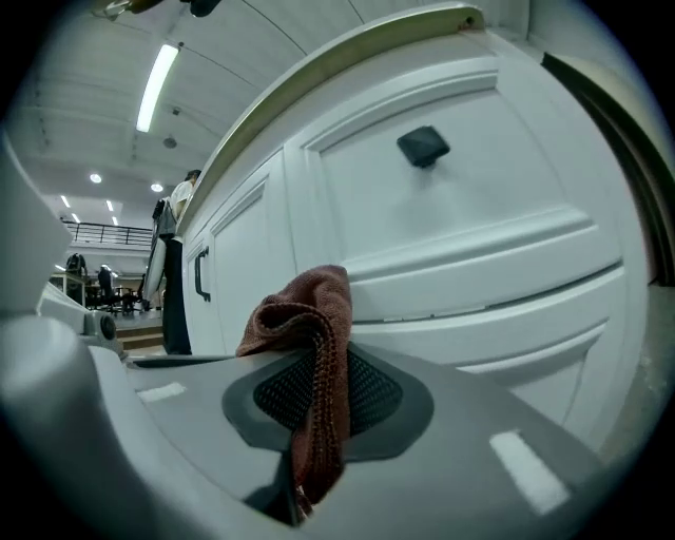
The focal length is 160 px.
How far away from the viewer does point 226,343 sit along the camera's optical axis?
0.262 meters

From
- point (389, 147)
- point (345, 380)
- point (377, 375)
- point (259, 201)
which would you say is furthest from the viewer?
point (259, 201)

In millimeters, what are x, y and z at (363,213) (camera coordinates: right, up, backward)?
(22, 43, -129)

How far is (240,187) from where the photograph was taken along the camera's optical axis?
0.234 metres

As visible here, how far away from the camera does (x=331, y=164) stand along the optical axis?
14.5 centimetres

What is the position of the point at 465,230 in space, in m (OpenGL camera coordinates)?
(0.087, 0.023, -0.090)

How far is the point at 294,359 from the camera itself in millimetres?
78

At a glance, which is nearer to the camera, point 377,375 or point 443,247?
point 377,375

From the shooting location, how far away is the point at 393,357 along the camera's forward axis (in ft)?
0.260

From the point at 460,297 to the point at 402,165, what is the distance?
0.110m

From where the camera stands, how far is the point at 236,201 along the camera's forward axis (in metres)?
0.237

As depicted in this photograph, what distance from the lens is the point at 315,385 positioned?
8.6cm

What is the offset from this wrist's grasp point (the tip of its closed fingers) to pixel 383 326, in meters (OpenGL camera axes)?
(0.041, 0.008, -0.004)

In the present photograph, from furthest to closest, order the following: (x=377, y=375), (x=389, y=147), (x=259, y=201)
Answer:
(x=259, y=201) → (x=389, y=147) → (x=377, y=375)

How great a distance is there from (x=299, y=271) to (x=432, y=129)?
16.5cm

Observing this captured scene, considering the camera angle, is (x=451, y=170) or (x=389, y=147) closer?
(x=451, y=170)

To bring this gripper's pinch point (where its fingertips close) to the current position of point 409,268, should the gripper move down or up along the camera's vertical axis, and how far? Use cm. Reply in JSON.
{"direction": "up", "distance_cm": 5.1}

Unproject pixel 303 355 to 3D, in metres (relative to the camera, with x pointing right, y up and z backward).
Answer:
(-0.019, -0.052, -0.083)

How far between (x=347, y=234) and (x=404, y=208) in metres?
0.051

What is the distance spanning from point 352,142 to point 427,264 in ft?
0.437

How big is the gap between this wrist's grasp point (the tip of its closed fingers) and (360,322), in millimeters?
30

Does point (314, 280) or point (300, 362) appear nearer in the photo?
point (300, 362)

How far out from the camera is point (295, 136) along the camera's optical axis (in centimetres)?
16.7

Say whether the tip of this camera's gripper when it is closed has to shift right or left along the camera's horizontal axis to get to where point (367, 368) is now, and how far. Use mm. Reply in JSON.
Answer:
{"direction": "right", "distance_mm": 23}

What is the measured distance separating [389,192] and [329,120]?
115 millimetres

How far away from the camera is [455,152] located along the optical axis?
0.091 m

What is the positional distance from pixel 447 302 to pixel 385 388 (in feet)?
0.219
